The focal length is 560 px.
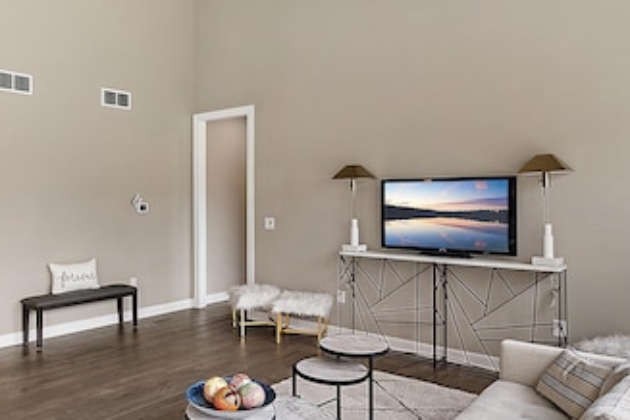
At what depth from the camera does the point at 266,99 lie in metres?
6.22

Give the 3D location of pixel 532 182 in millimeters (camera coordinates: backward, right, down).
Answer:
(-4782, 1667, -224)

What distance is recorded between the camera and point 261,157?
20.6ft

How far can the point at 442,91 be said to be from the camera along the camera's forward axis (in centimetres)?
514

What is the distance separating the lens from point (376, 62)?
5482 mm

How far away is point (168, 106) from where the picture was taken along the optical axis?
21.8 ft

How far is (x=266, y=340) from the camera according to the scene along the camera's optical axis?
18.4ft

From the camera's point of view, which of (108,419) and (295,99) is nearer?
(108,419)

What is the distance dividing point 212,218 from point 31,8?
3.58 m

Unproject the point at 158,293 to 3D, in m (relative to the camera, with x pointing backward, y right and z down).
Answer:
(-6.57, -1.89, 1.01)

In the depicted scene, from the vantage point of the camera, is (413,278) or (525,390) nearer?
(525,390)

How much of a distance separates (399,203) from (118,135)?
315cm

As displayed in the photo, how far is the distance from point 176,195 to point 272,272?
1610 millimetres

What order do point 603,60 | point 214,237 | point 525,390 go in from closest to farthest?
point 525,390 < point 603,60 < point 214,237

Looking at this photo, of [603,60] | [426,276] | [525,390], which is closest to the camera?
[525,390]

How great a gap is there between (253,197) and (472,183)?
2451 mm

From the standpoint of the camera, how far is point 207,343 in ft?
17.5

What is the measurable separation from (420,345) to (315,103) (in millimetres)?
2574

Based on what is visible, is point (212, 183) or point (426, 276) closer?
point (426, 276)

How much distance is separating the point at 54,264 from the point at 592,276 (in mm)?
4731

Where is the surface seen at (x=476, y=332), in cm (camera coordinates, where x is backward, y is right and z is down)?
(-510, 133, 104)

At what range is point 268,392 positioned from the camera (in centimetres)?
252

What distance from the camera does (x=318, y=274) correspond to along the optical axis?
594 cm
